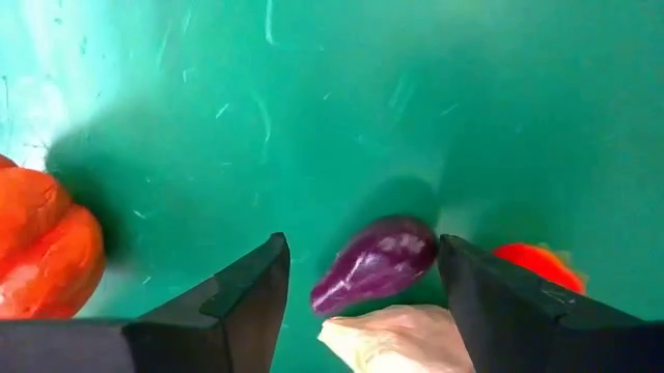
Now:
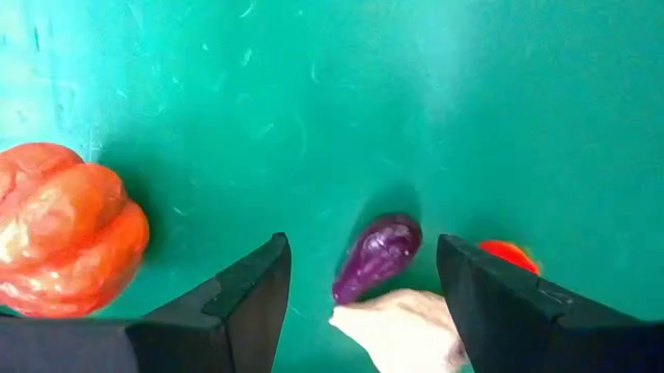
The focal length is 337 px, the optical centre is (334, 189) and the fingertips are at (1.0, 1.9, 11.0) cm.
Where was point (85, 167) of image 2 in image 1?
[9, 172]
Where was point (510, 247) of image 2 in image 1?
[540, 251]
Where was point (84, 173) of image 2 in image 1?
[5, 179]
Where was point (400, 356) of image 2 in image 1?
out of view
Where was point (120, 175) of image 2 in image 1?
[63, 178]
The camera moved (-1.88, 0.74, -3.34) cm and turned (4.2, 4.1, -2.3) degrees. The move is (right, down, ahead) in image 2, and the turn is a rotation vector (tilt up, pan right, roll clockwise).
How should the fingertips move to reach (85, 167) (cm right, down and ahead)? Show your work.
Match in image 1: (9, 172)
Lens distortion: small
With the camera's turn undone = (9, 172) rotated by (-4.2, -4.1, 2.3) degrees = (-40, 182)
Disparity in x = -40 - 85 = -125 px
Pixels from centre = -40 - 334 = -374 px
Depth = (focal length × move right - pixels from centre × move ahead) / disparity = (337 × (-1.88) - (-374) × (-3.34)) / (-125) = (-633.56 - 1249.16) / (-125) = -1882.72 / (-125) = 15.1 cm
Right of the camera = (x - centre x) × depth / focal length = (85 - 334) × 15.1 / 337 = -11.2 cm
Down from the camera = (y - centre y) × depth / focal length = (167 - 189) × 15.1 / 337 = -1.0 cm
From the fingertips = (right, down, depth) - fingertips = (-11.2, -1.0, 15.1) - (1.0, 1.9, 11.0) = (-12.2, -2.9, 4.1) cm
Between the fingers? no
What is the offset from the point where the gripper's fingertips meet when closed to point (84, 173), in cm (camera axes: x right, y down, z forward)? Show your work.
Match in image 1: (5, 179)
Lens distortion: small
With the camera's turn undone = (5, 179) rotated by (-4.2, -4.1, 2.3) degrees = (-45, 189)
Disparity in x = -45 - 84 = -129 px
Pixels from centre = -45 - 334 = -379 px
Depth = (focal length × move right - pixels from centre × move ahead) / disparity = (337 × (-1.88) - (-379) × (-3.34)) / (-129) = (-633.56 - 1265.86) / (-129) = -1899.42 / (-129) = 14.7 cm
Right of the camera ≈ -11.1 cm
Down from the camera ≈ -0.7 cm
From the fingertips = (right, down, depth) - fingertips = (-11.1, -0.7, 14.7) - (1.0, 1.9, 11.0) = (-12.1, -2.6, 3.7) cm
Between the fingers? no
